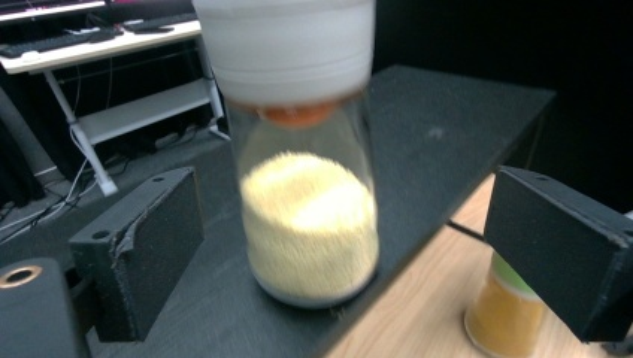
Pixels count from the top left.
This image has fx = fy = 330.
The camera is separated from the spot at (x=188, y=79) by 1.88 m.
As the crow flies, the spot at (x=6, y=200) to the spot at (x=27, y=167) is 0.21 m.
From where the picture was taken, the spot at (x=117, y=78) is about 1.68 m away.
